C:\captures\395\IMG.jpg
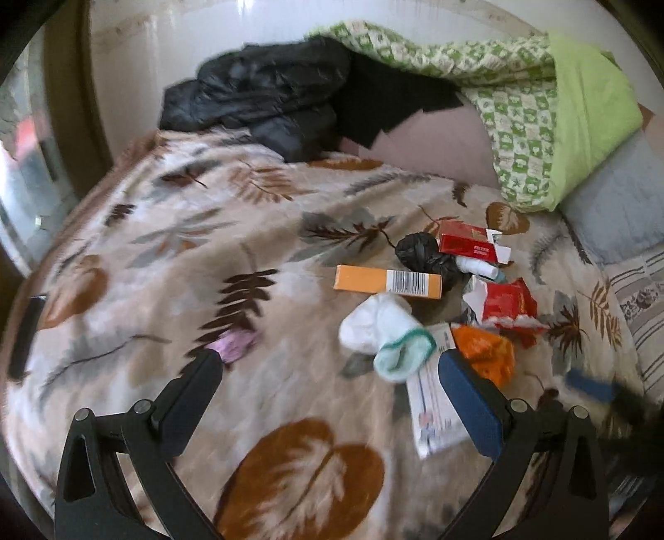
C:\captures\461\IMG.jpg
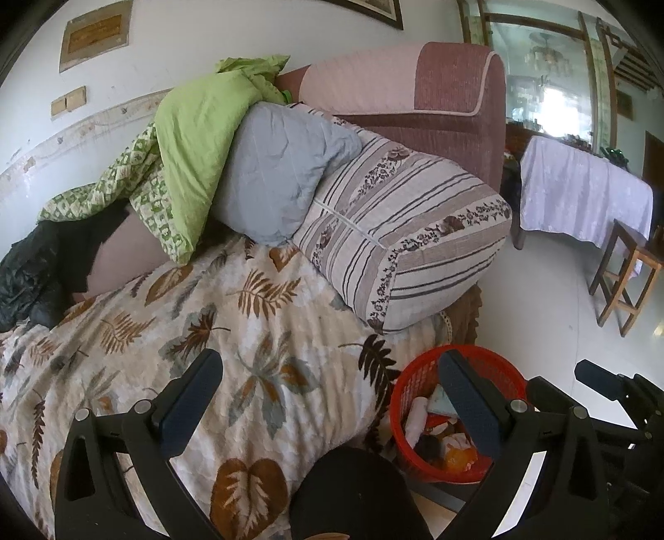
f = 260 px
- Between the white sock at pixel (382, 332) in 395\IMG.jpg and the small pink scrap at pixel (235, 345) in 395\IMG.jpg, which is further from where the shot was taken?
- The small pink scrap
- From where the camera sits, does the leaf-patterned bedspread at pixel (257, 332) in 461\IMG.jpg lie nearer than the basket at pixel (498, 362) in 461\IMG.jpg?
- No
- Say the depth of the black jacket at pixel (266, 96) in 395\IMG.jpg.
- 40.4 cm
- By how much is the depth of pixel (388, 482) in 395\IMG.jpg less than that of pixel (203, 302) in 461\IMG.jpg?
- 32.5 cm
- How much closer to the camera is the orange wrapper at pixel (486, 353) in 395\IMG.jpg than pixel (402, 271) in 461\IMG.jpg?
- 15.8 cm
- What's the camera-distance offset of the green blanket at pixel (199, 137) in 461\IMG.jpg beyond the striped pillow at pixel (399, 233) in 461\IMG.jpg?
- 12.5 cm
